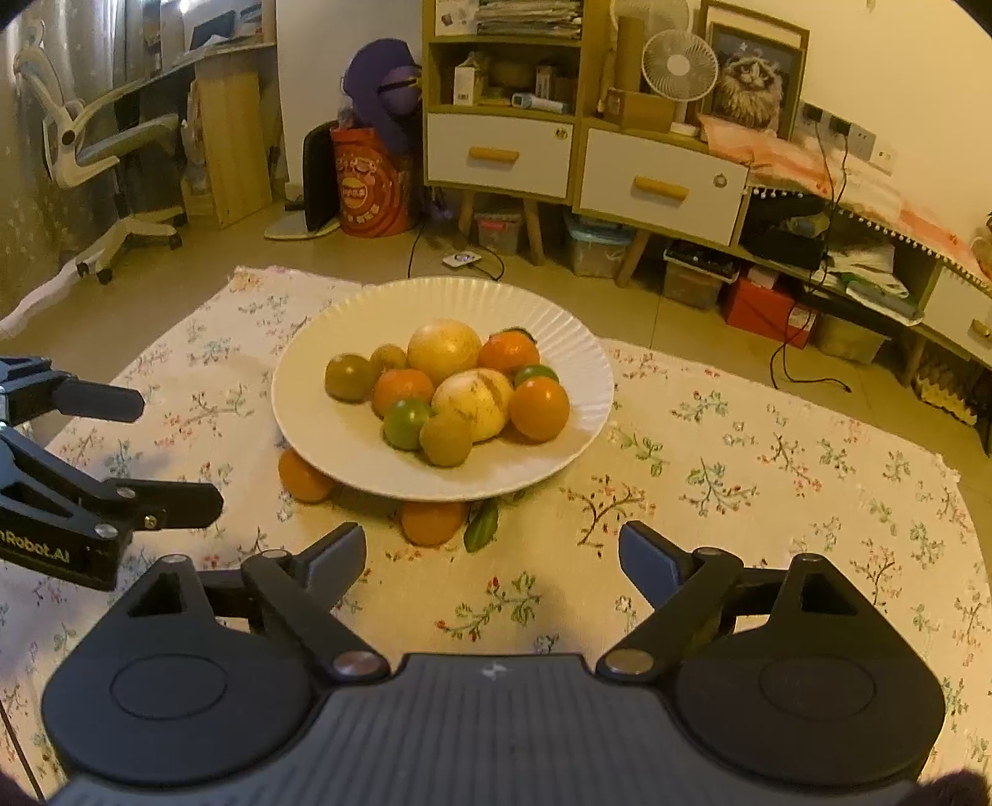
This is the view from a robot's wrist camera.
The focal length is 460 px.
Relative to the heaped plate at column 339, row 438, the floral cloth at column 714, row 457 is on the right in the image.
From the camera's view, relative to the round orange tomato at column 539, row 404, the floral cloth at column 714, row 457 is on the right.
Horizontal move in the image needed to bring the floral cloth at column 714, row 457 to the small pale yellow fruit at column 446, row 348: left.
